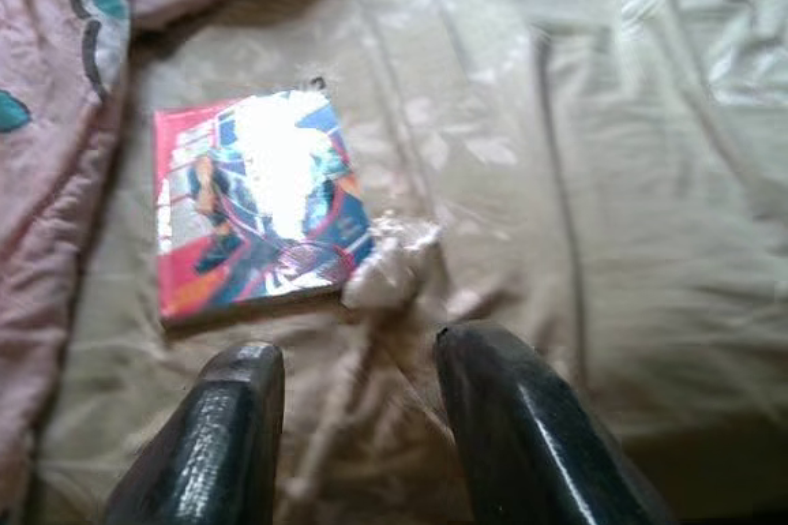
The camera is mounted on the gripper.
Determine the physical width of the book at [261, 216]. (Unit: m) 0.152 meters
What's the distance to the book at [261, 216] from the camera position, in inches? 16.0 inches
